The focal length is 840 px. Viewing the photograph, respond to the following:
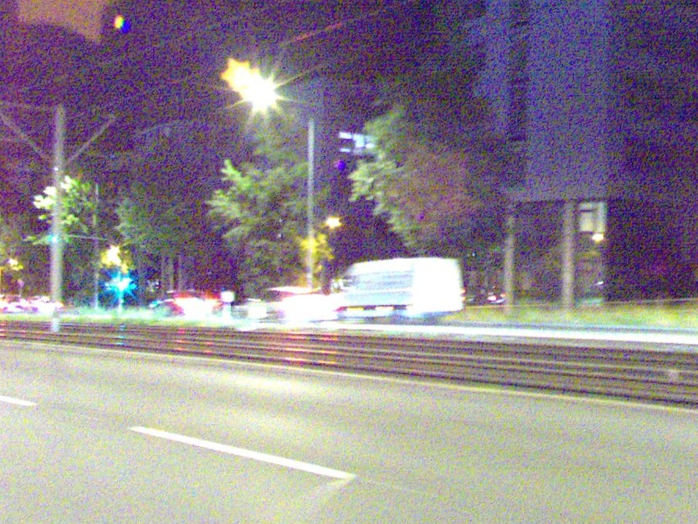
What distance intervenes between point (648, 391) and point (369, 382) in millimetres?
3617

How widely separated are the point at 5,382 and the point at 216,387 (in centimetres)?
397

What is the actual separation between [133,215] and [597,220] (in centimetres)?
3294

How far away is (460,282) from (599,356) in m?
19.6

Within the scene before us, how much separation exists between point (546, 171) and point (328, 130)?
1020 inches

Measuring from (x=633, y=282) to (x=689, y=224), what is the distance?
215 inches

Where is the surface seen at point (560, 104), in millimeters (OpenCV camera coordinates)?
(12060, -8740, 46286)

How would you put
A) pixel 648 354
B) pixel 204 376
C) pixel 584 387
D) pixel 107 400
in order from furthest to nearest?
1. pixel 648 354
2. pixel 204 376
3. pixel 107 400
4. pixel 584 387

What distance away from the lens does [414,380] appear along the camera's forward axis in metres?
11.6

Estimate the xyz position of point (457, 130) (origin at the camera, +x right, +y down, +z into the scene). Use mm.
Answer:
(4695, -5519, 35728)

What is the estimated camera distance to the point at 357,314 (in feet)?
120

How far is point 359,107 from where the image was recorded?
232 feet

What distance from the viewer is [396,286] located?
3449 cm

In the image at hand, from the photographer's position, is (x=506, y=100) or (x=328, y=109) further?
(x=328, y=109)

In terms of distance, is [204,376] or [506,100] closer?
[204,376]

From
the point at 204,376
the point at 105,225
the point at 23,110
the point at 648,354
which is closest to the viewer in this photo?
the point at 204,376

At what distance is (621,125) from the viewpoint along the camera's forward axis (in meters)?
44.1

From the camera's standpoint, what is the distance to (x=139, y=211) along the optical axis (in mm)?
60829

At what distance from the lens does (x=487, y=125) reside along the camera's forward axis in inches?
1365

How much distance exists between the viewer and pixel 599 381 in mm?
10905

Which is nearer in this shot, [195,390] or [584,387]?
[584,387]

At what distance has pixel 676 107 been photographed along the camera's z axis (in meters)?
46.7

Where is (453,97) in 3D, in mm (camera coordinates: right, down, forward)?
(4855, -7359, 38266)
